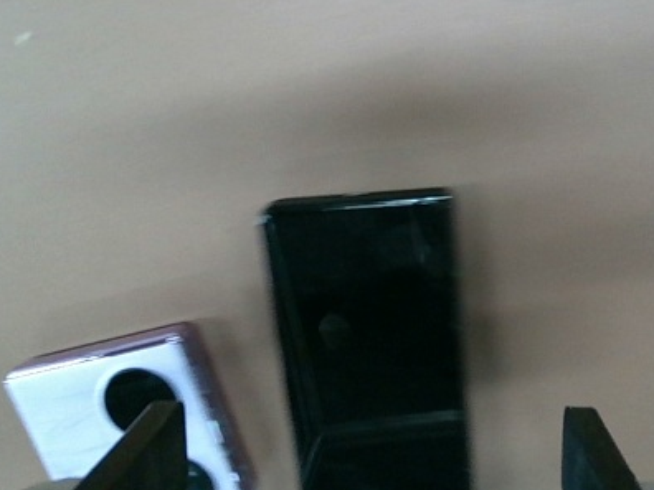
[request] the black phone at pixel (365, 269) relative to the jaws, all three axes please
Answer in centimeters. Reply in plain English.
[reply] 0.8 centimeters left, 2.3 centimeters up and 7.0 centimeters forward from the fingertips.
